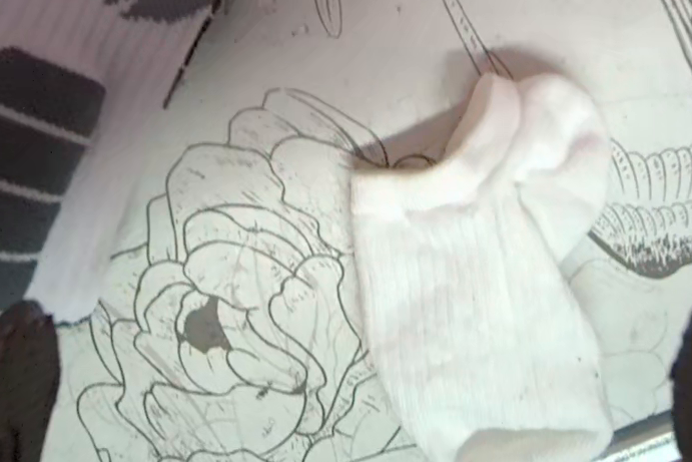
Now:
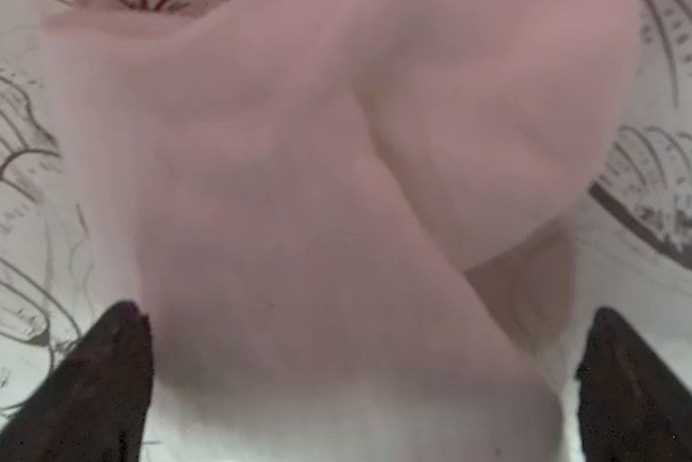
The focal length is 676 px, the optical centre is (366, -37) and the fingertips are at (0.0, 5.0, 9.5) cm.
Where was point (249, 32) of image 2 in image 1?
[463, 170]
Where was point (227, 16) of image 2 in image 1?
[451, 163]
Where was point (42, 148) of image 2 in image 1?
[323, 253]
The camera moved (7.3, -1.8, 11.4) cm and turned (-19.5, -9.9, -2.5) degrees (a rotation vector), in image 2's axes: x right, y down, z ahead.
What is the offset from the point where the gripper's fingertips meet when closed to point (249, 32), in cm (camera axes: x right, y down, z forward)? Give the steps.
Match in image 1: (463, 170)
Lens distortion: small
With the camera's turn undone = (463, 170) rotated by (19.5, 9.9, 2.5) degrees = (576, -57)
Shift in x = 576 - 249 = 327 px
Pixels from centre = 576 - 366 = 210 px
Depth = (focal length × move right - pixels from centre × move ahead) / shift = (676 × 7.3 - 210 × 11.4) / 327 = (4934.8 - 2394) / 327 = 2540.8 / 327 = 7.8 cm
Right of the camera = (x - centre x) × depth / focal length = (249 - 366) × 7.8 / 676 = -1.4 cm
Down from the camera = (y - centre y) × depth / focal length = (32 - (-37)) × 7.8 / 676 = 0.8 cm
From the fingertips = (right, down, depth) - fingertips = (-1.4, 0.8, 7.8) - (0.0, 5.0, 9.5) = (-1.4, -4.2, -1.7) cm
Would the fingertips close on that exact spot? no
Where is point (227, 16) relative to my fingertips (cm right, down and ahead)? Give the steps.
Match in image 1: (451, 163)
Lens distortion: small
With the camera's turn undone = (451, 163) rotated by (19.5, 9.9, 2.5) degrees = (564, -64)
Shift in x = 564 - 227 = 337 px
Pixels from centre = 564 - 366 = 198 px
Depth = (focal length × move right - pixels from centre × move ahead) / shift = (676 × 7.3 - 198 × 11.4) / 337 = (4934.8 - 2257.2) / 337 = 2677.6 / 337 = 7.9 cm
Right of the camera = (x - centre x) × depth / focal length = (227 - 366) × 7.9 / 676 = -1.6 cm
Down from the camera = (y - centre y) × depth / focal length = (16 - (-37)) × 7.9 / 676 = 0.6 cm
From the fingertips = (right, down, depth) - fingertips = (-1.6, 0.6, 7.9) - (0.0, 5.0, 9.5) = (-1.6, -4.4, -1.6) cm
Would the fingertips close on that exact spot? no
